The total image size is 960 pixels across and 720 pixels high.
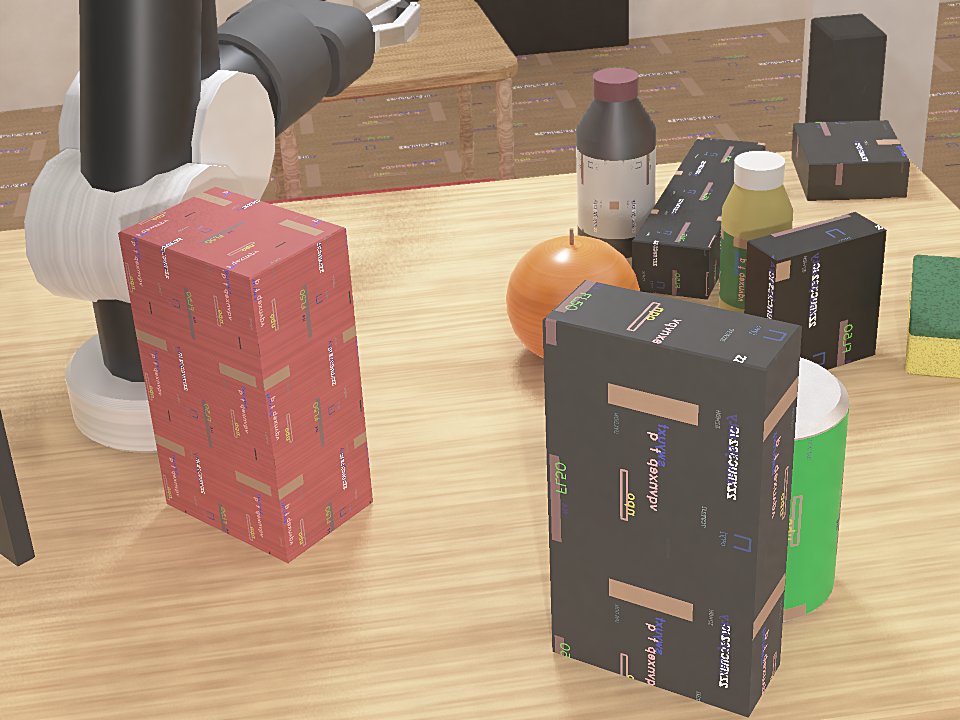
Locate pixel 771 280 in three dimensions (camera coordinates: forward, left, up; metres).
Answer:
(0.883, -0.165, 0.045)

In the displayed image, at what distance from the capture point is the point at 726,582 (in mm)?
650

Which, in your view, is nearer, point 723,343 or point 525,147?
point 723,343

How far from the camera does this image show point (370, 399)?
3.038ft

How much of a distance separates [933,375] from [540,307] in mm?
234

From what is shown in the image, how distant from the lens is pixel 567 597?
70.2 cm

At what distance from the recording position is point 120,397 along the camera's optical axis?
34.37 inches

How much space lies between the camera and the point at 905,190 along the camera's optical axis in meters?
1.130

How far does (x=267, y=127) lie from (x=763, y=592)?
0.425 meters

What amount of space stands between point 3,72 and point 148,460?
10.586 ft

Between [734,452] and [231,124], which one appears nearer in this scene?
[734,452]

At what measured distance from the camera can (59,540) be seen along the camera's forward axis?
2.683ft

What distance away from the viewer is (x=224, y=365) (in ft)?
2.464

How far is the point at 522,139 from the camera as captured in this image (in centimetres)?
358.5

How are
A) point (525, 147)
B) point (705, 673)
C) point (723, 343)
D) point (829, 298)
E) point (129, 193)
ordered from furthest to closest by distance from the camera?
point (525, 147), point (829, 298), point (129, 193), point (705, 673), point (723, 343)

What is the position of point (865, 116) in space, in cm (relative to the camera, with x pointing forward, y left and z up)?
(242.4, -59.8, 37.8)

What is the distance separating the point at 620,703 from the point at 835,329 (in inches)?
12.52
